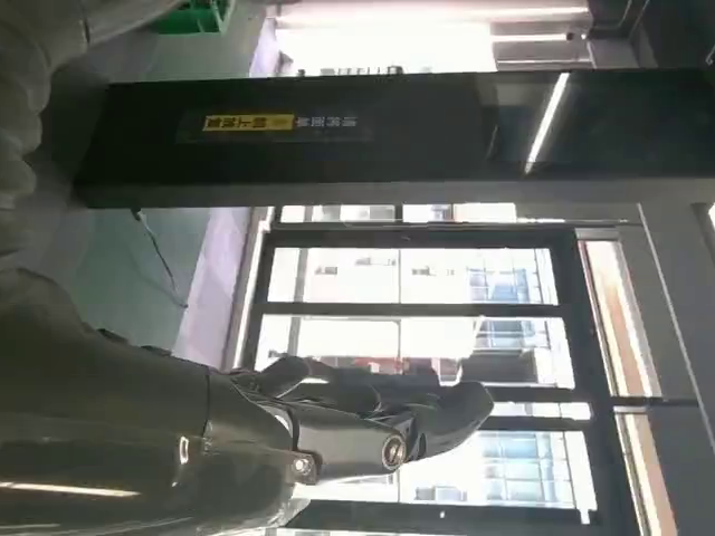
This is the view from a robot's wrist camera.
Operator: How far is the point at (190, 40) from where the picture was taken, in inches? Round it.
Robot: About 30 in.
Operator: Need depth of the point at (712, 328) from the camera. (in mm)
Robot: About 2044 mm.
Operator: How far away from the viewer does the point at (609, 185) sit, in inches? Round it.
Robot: About 17 in.
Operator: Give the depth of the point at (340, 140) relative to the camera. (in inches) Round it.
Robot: About 19 in.
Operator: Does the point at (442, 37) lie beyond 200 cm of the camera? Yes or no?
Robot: Yes.
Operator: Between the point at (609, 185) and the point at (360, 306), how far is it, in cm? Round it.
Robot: About 259 cm.
